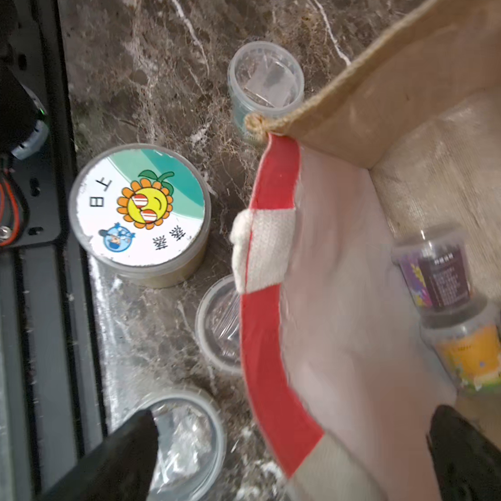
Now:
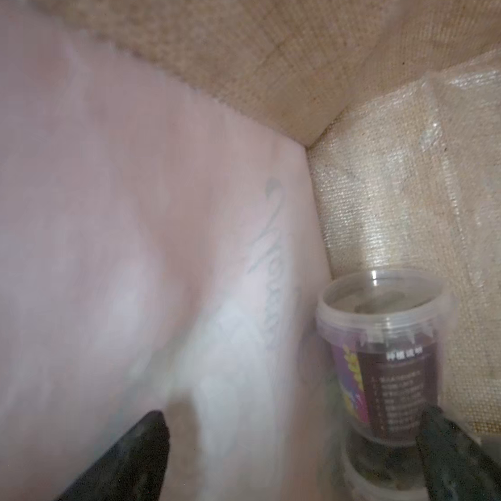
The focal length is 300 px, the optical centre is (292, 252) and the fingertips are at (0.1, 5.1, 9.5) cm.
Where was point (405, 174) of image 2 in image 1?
[429, 173]
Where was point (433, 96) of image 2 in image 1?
[437, 128]
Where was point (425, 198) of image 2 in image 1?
[443, 183]
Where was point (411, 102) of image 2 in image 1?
[425, 133]
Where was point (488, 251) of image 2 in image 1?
[485, 205]
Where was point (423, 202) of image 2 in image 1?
[443, 186]
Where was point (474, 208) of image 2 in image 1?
[472, 184]
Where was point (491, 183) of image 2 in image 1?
[479, 168]
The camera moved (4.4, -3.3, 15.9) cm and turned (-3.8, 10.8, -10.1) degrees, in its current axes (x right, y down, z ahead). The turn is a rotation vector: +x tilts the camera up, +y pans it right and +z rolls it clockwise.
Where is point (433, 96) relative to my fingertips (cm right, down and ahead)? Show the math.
Match in image 1: (437, 128)
Lens distortion: small, but non-square pixels can throw off triangulation
Depth by eye ≈ 15.8 cm
Right of the camera ≈ 7.5 cm
Down from the camera ≈ -7.7 cm
From the fingertips = (right, down, depth) - fingertips = (7.5, -7.7, 15.8) - (0.1, 5.1, 9.5) = (7.4, -12.8, 6.3) cm
Between the fingers? no
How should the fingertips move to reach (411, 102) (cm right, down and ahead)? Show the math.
Match in image 1: (425, 133)
Lens distortion: small, but non-square pixels can throw off triangulation
Depth by eye ≈ 16.2 cm
Right of the camera ≈ 6.4 cm
Down from the camera ≈ -7.6 cm
From the fingertips = (right, down, depth) - fingertips = (6.4, -7.6, 16.2) - (0.1, 5.1, 9.5) = (6.3, -12.7, 6.7) cm
Between the fingers? no
